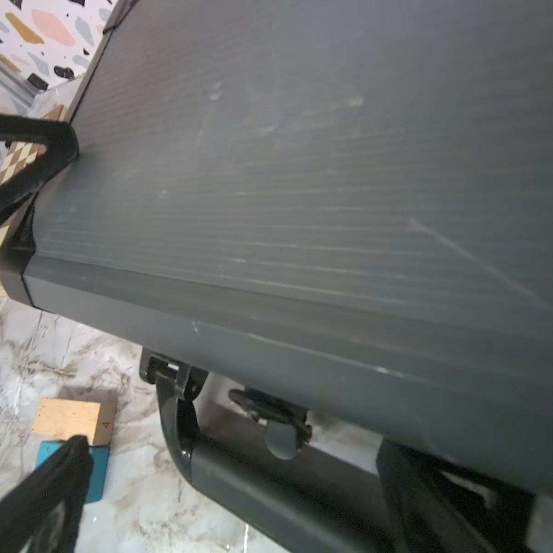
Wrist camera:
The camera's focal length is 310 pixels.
[request] Looking at the wrist feed, should the fingers be moved up or down to point at the handle seen at 232,473?
[reply] Down
[request] What is the projected distance from the fingertips to the handle seen at 232,473 along the approach direction?
[reply] Around 31 mm
[request] What's the horizontal offset of the handle seen at 232,473 from the tool tip in this view?
[reply] Left by 3 mm
